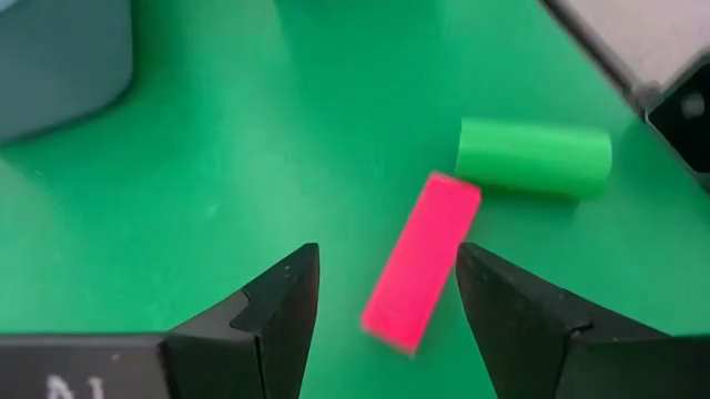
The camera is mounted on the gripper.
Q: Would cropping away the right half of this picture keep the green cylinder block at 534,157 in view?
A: no
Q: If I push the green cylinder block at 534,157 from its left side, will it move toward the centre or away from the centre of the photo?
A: away from the centre
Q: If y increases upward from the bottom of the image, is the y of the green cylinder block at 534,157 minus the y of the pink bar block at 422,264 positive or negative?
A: positive
